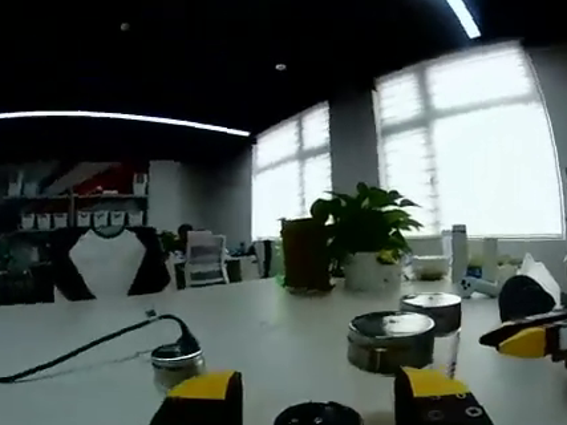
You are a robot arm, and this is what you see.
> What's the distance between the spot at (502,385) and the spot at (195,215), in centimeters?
551.8cm
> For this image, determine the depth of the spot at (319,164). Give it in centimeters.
349.8cm
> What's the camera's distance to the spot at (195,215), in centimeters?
534.5cm
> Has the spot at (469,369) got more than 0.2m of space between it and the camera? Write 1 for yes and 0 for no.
1
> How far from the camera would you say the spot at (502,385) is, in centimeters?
19.8cm
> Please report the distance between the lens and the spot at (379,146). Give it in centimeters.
275.3cm
